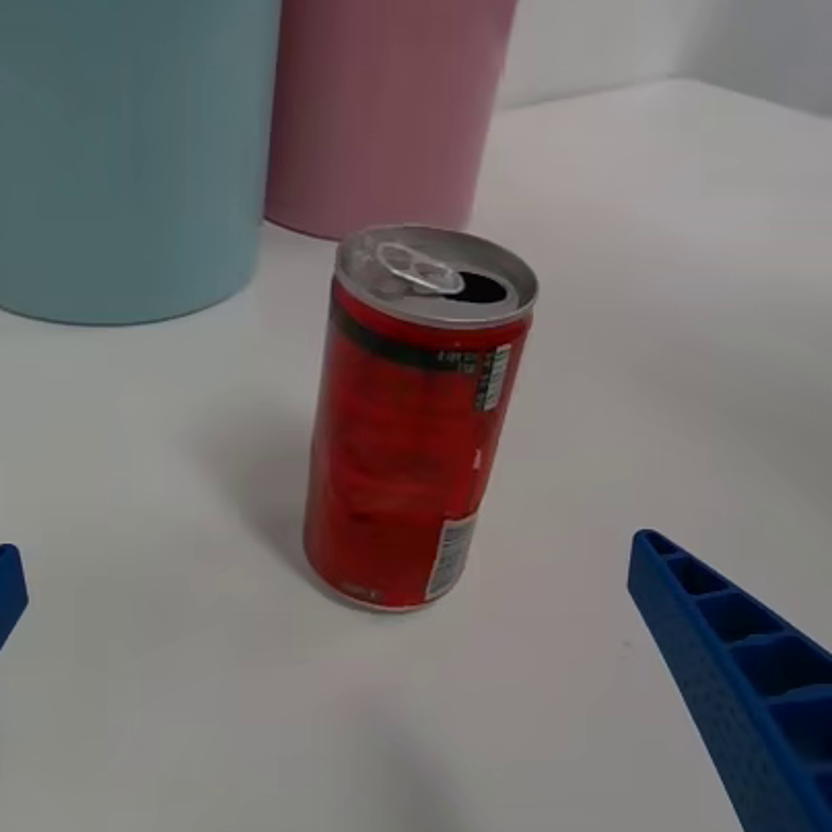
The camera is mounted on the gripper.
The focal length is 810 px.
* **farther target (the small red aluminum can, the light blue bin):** The light blue bin
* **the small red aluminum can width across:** 4.9 centimetres
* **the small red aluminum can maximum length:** 11.1 centimetres
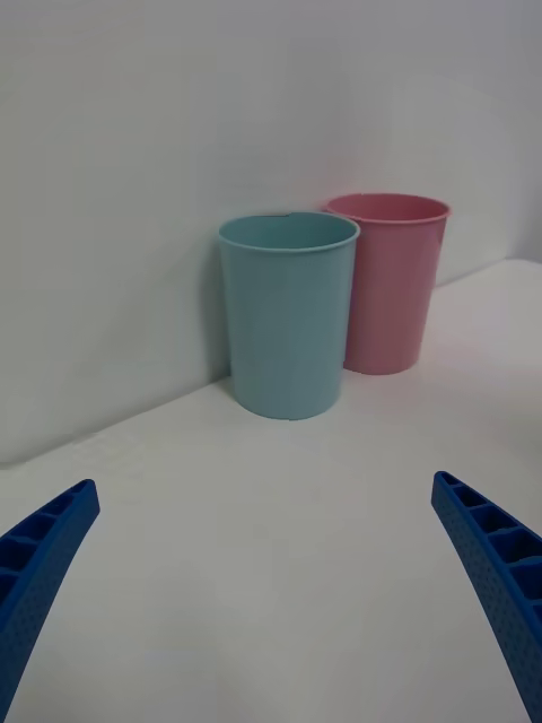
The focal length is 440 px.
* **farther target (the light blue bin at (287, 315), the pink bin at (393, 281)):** The pink bin
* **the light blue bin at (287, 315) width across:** 14.5 centimetres
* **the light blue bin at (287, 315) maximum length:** 26.6 centimetres
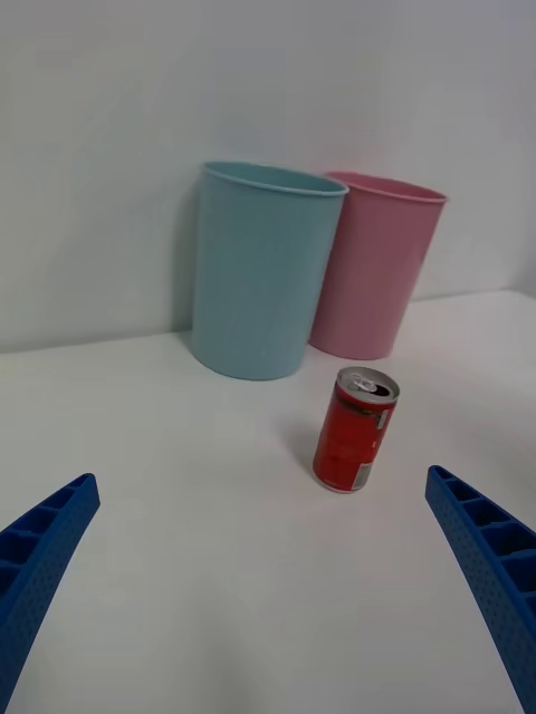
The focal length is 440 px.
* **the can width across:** 4.8 centimetres
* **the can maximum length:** 11.2 centimetres
